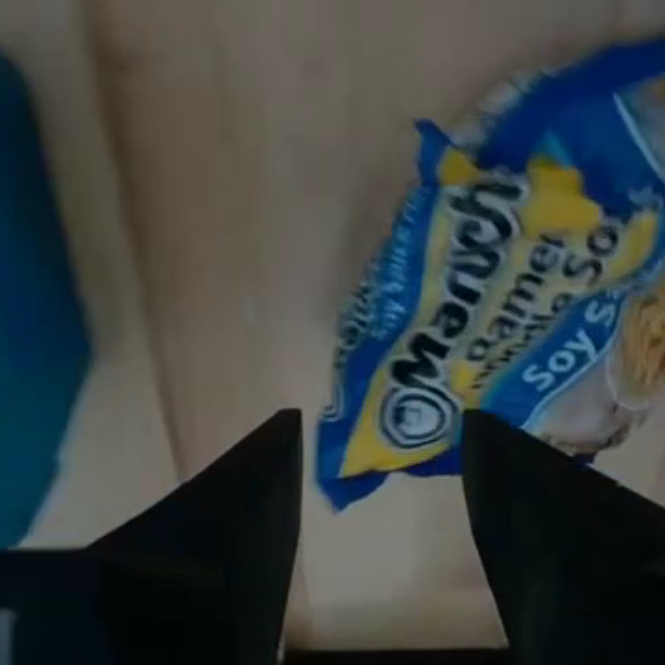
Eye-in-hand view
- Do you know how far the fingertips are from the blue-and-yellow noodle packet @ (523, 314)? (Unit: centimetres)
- 5.0 centimetres
